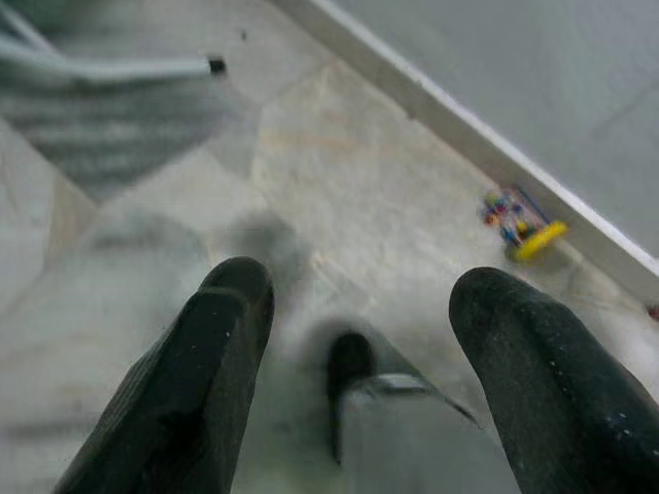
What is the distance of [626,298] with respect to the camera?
68.8 cm

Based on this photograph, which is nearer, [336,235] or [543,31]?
[543,31]

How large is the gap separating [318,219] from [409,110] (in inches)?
9.76

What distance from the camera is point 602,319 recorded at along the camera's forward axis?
0.680m

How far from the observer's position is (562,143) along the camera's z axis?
1.836 feet

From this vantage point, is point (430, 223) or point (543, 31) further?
point (430, 223)

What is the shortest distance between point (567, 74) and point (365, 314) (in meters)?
0.421

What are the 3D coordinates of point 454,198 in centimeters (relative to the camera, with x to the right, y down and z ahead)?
(20.2, -8.3, 70.9)

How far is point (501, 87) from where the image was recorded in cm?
56.1

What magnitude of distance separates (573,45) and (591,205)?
0.838ft

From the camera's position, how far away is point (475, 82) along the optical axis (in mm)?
586

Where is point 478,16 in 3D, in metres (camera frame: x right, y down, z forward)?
(0.171, -0.275, 0.499)

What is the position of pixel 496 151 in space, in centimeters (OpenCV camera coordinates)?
(25.1, -14.8, 65.0)

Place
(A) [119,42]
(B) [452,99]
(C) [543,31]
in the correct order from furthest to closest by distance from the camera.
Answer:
1. (A) [119,42]
2. (B) [452,99]
3. (C) [543,31]

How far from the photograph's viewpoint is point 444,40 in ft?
1.864

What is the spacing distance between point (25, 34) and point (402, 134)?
62.5 centimetres

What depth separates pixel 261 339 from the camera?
3.48 inches

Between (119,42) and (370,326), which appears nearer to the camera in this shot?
(370,326)

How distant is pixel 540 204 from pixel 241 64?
57.4 centimetres

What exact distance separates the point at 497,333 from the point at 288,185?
646mm

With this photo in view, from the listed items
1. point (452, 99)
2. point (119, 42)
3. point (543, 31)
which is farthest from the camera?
point (119, 42)

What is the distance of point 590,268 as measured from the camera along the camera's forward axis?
0.693 meters

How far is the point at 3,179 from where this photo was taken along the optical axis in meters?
0.709
